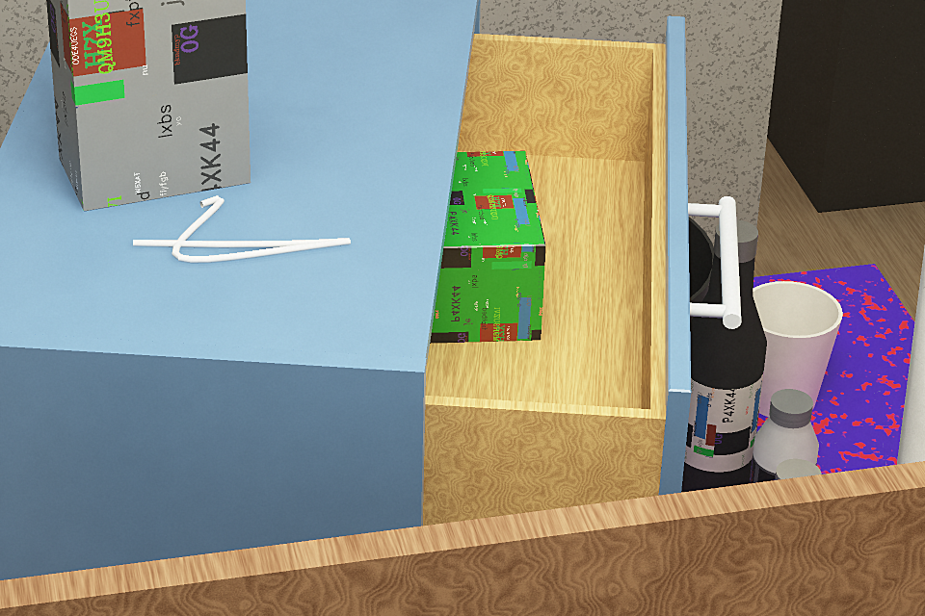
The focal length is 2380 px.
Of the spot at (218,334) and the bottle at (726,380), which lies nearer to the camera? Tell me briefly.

Going with the spot at (218,334).

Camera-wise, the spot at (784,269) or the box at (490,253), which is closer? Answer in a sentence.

That's the box at (490,253).

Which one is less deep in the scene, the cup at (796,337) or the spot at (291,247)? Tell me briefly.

Going with the spot at (291,247).

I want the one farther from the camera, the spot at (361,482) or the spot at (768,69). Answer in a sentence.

The spot at (768,69) lies farther out.

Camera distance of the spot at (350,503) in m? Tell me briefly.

About 1.29m from the camera.

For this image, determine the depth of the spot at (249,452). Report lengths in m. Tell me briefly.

Looks like 1.27m.

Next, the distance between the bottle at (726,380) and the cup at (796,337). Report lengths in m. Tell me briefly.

About 0.13m, straight-line.

